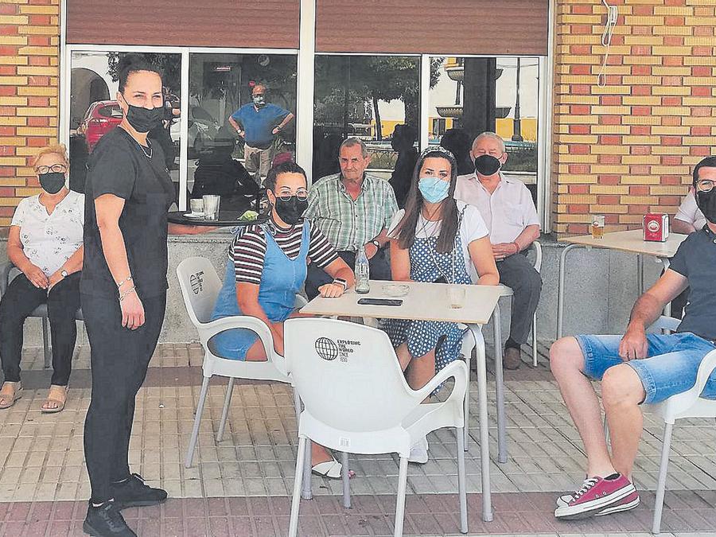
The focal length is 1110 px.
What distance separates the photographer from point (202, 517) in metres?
4.20

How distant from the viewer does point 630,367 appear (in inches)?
161

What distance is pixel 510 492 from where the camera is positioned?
456cm

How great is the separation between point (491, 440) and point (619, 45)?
359 cm

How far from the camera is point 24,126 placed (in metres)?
7.39

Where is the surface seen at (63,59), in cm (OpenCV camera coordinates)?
(-201, -143, 754)

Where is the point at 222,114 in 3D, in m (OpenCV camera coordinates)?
(-0.95, -1.08, 7.76)

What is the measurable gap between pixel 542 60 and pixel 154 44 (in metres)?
2.75

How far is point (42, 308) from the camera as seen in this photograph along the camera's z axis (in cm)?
620

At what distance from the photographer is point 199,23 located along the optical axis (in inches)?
300

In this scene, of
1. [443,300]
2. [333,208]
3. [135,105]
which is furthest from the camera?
[333,208]

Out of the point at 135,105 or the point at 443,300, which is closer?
the point at 135,105

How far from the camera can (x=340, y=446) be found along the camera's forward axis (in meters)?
3.69

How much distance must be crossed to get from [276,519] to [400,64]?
4.43m

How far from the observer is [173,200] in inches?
158

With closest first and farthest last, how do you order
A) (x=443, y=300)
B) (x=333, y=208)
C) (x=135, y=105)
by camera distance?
1. (x=135, y=105)
2. (x=443, y=300)
3. (x=333, y=208)

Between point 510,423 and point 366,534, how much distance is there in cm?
178

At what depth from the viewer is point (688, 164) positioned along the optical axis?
7.92 metres

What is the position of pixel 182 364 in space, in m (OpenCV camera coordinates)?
(-1.11, 0.61, 7.03)

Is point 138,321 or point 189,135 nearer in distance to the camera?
point 138,321

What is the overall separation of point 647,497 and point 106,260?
2.36m

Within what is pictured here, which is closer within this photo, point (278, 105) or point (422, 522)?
point (422, 522)

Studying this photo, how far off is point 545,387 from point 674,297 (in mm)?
1891
